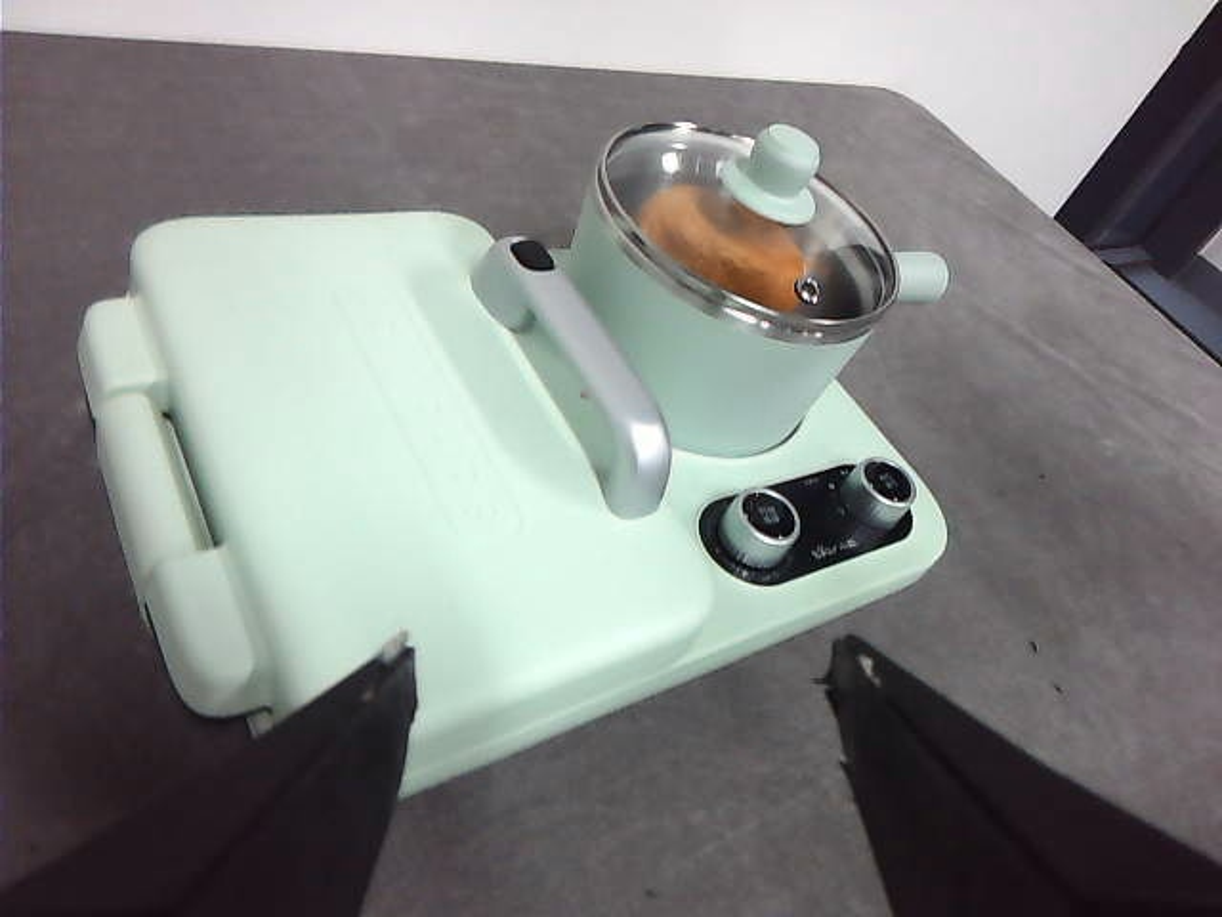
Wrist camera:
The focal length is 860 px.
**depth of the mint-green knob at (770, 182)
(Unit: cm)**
40.2 cm

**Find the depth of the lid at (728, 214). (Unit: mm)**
414 mm

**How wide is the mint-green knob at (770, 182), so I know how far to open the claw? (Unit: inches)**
1.6 in

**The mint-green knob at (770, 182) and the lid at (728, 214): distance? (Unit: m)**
0.025 m

